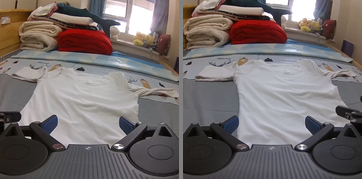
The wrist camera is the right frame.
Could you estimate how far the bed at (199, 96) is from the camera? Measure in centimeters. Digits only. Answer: 35.1
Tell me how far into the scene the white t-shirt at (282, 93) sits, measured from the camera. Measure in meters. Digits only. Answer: 0.401
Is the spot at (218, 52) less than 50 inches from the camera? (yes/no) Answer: Yes.
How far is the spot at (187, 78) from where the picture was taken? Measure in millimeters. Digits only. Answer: 429
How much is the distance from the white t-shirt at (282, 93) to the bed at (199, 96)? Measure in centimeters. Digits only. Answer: 34.8
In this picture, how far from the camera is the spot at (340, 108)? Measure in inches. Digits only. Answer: 6.3
